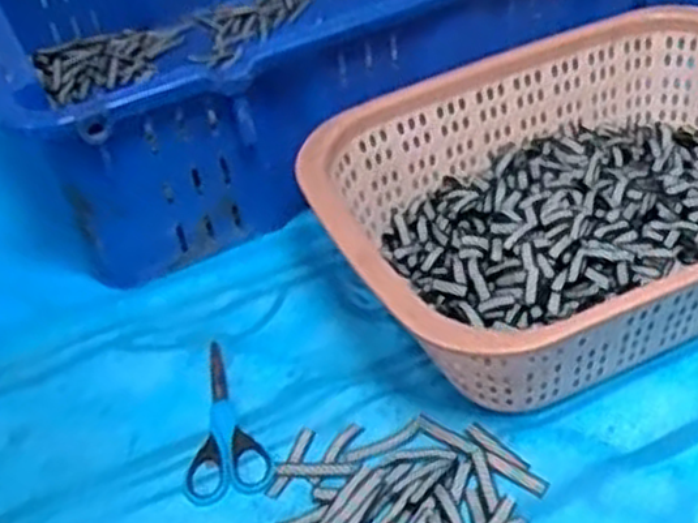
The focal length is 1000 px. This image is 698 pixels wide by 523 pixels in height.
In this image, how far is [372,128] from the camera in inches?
29.01

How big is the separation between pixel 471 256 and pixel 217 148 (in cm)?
20.5

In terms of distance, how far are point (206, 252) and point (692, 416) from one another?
0.391m

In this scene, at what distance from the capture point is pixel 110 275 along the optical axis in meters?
0.788

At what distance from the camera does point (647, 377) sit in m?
0.632

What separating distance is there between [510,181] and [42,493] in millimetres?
380

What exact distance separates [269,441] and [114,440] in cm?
10.5

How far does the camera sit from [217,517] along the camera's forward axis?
2.046 ft

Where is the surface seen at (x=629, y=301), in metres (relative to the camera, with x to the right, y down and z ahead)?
(0.158, 0.022, 0.545)

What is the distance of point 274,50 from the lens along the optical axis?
2.311 ft

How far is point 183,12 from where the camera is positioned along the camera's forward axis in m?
1.125

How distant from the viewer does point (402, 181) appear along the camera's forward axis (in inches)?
30.26

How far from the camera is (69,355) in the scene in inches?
29.67

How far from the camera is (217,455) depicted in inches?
25.68

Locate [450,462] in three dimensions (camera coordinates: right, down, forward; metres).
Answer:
(0.064, 0.122, 0.609)

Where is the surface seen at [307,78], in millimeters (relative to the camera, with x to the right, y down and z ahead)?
(-28, -135, 738)
